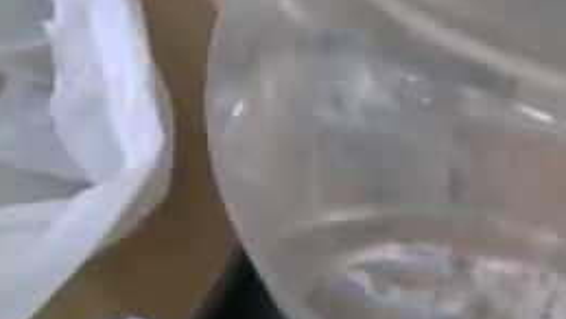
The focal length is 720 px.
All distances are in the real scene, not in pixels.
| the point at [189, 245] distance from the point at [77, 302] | 3.0 in. |
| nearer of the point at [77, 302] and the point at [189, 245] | The point at [77, 302]. |
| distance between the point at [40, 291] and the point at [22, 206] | 2.8 in. |
